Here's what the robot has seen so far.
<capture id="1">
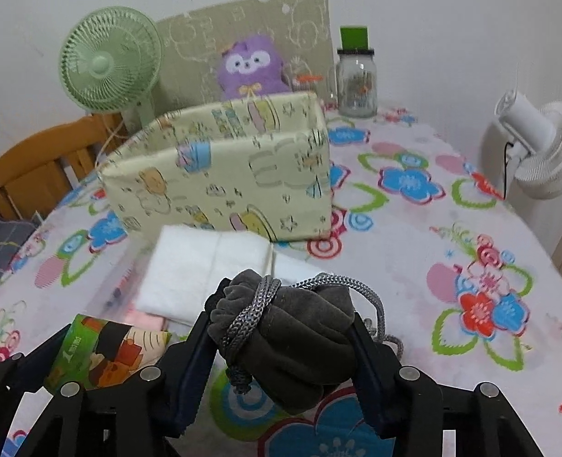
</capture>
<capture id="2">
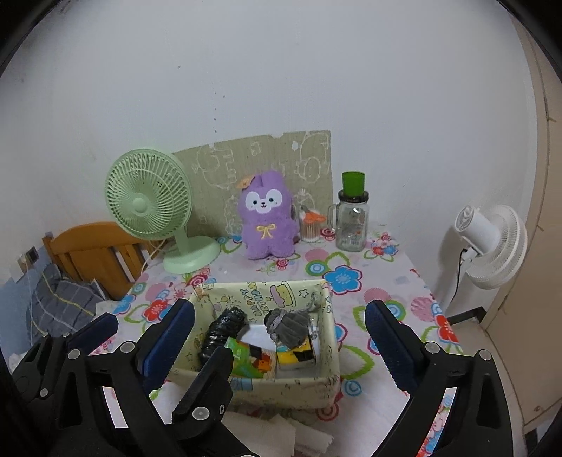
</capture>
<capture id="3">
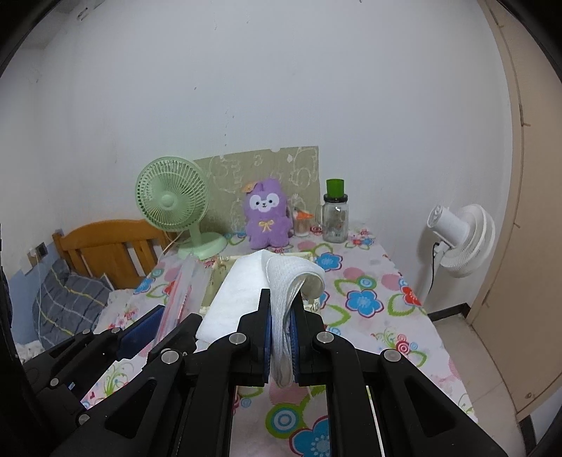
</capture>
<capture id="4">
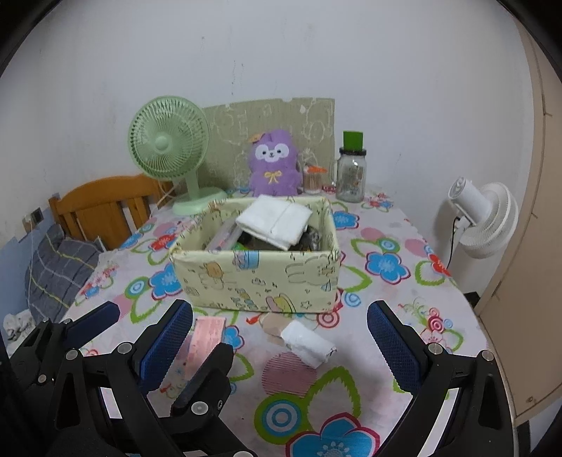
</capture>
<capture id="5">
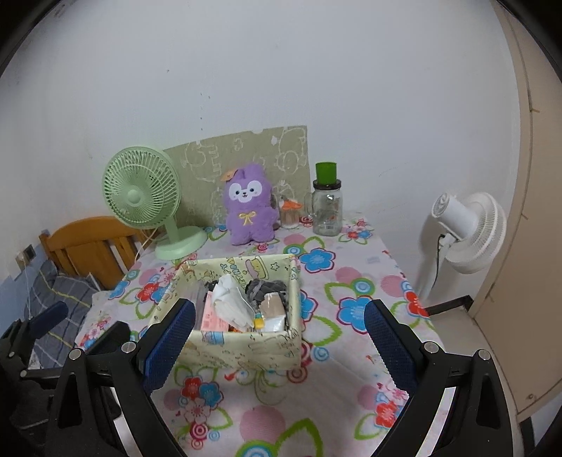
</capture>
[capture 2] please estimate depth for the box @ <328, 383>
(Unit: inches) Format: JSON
{"answer_in": 6.5}

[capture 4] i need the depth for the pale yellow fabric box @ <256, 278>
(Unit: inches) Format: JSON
{"answer_in": 9.1}

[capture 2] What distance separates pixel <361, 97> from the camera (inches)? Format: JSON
{"answer_in": 17.6}

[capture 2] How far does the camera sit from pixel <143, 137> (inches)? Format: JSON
{"answer_in": 19.9}

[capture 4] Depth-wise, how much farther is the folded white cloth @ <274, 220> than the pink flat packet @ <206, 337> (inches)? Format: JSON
{"answer_in": 2.3}

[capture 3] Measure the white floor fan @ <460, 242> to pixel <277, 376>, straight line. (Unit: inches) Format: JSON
{"answer_in": 31.6}

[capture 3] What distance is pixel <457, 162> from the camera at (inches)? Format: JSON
{"answer_in": 24.5}

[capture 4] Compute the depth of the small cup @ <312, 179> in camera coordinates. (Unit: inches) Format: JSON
{"answer_in": 22.9}

